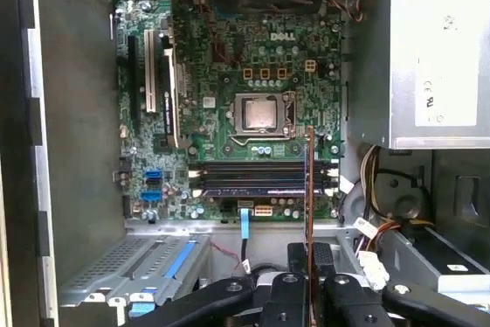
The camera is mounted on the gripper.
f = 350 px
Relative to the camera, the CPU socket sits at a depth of 37.7 cm.
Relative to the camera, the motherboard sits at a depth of 38.0 cm.
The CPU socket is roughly 4.6 cm across.
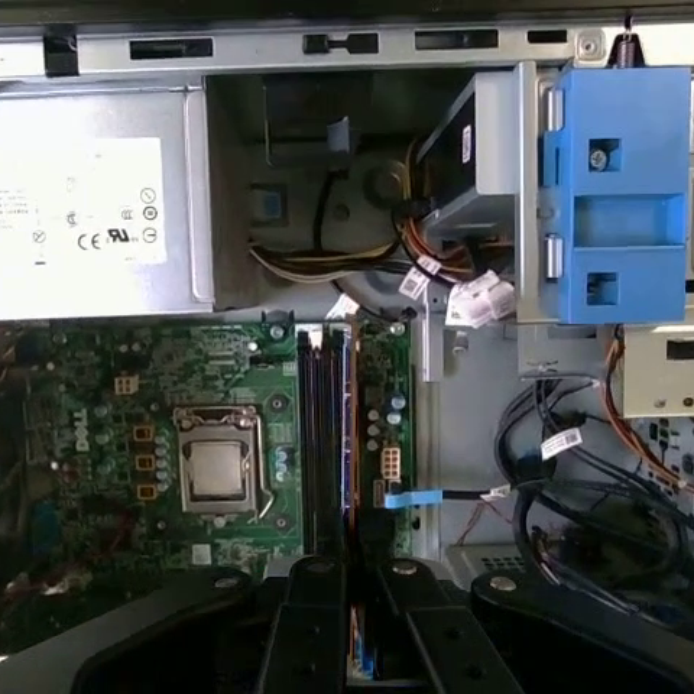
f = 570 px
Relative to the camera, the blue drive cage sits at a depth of 18.6 cm.
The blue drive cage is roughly 4.4 cm across.
